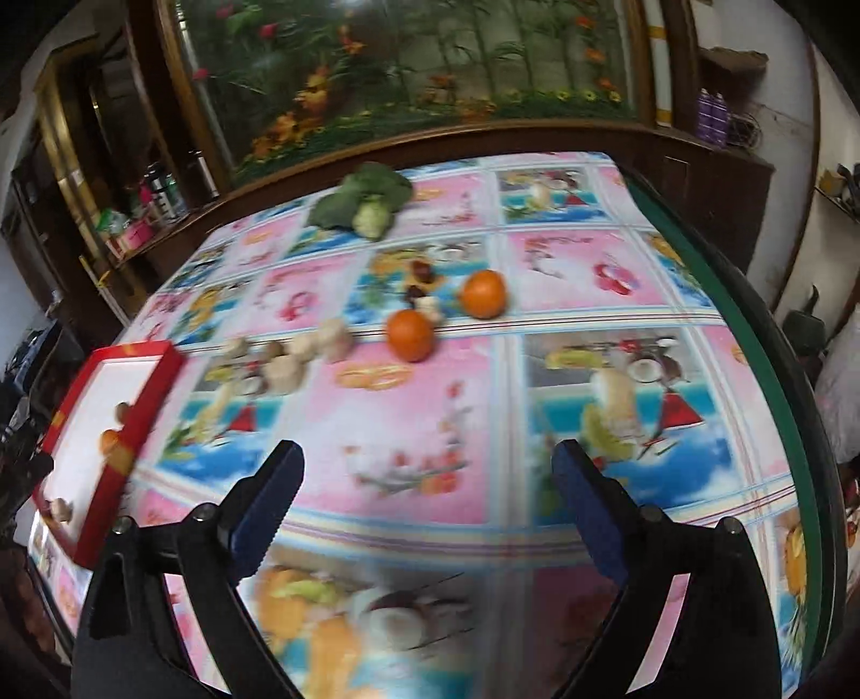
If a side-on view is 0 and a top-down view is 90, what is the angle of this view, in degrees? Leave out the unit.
45
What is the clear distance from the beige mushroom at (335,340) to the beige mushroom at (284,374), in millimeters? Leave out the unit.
18
